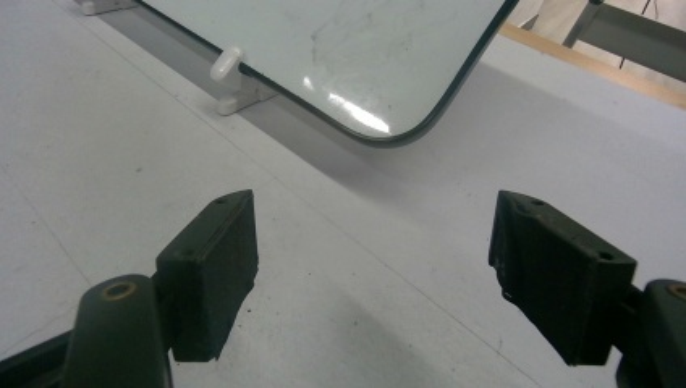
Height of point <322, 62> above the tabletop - 4.8 cm
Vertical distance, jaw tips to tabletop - 5.7 cm
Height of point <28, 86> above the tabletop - 0.0 cm
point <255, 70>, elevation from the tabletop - 3.4 cm
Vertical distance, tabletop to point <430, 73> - 6.1 cm
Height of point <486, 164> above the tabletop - 0.0 cm
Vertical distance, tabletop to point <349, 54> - 5.4 cm
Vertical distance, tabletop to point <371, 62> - 5.5 cm
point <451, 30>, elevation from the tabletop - 7.5 cm
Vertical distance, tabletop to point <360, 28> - 6.4 cm
